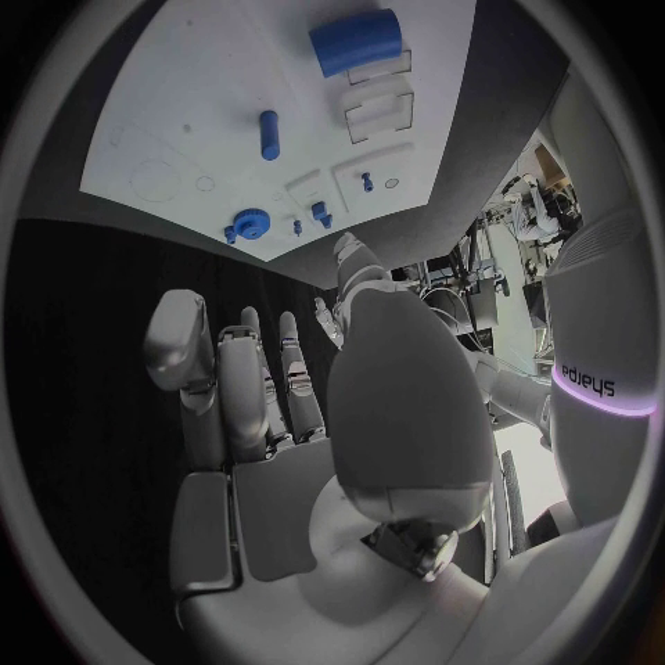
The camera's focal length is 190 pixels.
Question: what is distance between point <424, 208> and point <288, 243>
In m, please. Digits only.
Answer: 0.304

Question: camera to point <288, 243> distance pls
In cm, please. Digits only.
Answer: 37.9

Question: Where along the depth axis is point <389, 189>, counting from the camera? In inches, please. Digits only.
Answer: 10.2

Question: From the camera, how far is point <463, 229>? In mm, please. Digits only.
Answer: 457

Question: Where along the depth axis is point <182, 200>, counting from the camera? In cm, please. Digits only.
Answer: 17.3

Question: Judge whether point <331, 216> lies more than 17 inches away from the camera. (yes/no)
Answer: No.

